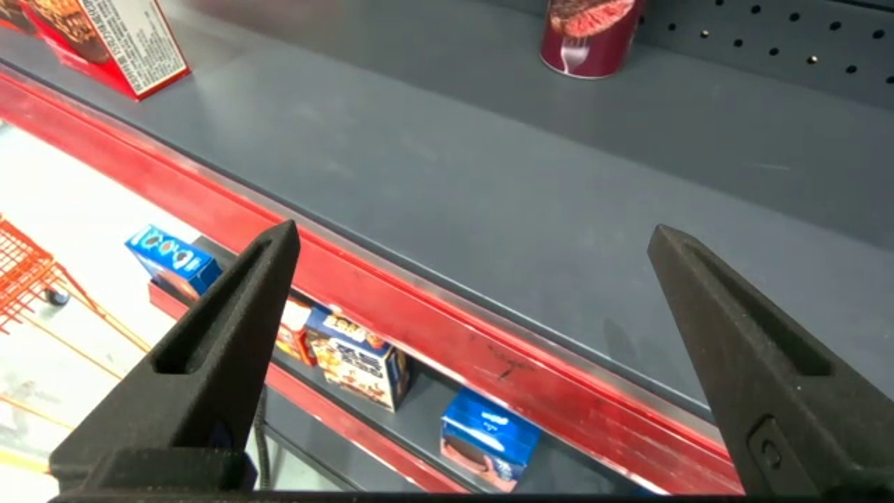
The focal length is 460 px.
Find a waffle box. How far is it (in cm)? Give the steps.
Position in the image: (365, 365)
Edge pixels: (308, 335), (408, 385)
Size in the image = sqrt((408 - 308)**2 + (385 - 335)**2) = 112 px
Physical size ~ 14.5 cm
Distance from the camera = focal length * physical size / size in the image = 460 * 14.5 / 112 = 59.6 cm
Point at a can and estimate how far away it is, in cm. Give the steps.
Position in the image: (591, 25)
Edge pixels: (544, 39), (632, 39)
Size in the image = 632 - 544 = 88 px
Physical size ~ 6.8 cm
Distance from the camera = focal length * physical size / size in the image = 460 * 6.8 / 88 = 35.5 cm
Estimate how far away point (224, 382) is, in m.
0.078
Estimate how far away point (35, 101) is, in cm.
35.8
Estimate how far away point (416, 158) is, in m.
0.313
